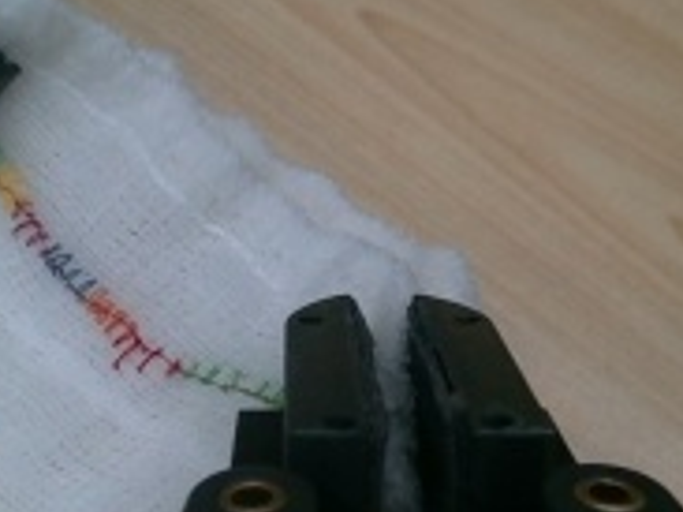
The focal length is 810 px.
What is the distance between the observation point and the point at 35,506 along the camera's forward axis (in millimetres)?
90

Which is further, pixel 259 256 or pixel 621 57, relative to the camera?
pixel 621 57

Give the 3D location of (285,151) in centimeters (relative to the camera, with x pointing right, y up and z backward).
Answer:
(-1.1, 2.0, -15.5)

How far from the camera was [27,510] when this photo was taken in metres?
0.090

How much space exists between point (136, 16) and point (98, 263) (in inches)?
3.15

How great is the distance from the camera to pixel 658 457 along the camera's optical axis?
131 mm

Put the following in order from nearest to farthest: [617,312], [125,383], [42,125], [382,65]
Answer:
[125,383] < [42,125] < [617,312] < [382,65]

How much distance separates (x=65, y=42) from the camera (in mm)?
126

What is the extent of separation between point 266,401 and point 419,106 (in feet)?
0.279

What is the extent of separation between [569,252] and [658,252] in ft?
0.056

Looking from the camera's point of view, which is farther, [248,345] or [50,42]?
[50,42]

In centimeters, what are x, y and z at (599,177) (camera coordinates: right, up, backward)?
(4.9, 1.5, -15.9)

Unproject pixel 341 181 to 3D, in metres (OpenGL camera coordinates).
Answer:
(0.000, 0.014, -0.152)

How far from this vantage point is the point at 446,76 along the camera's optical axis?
16.8 cm

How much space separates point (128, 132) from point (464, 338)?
0.062 metres

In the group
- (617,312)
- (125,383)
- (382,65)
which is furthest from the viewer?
(382,65)

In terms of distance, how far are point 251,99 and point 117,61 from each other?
0.034 meters

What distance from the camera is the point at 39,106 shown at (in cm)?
12.0

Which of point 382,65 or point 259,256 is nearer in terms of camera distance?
point 259,256

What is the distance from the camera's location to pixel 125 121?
0.402ft

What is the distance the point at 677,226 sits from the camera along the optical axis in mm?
155

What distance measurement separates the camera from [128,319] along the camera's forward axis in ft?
0.339
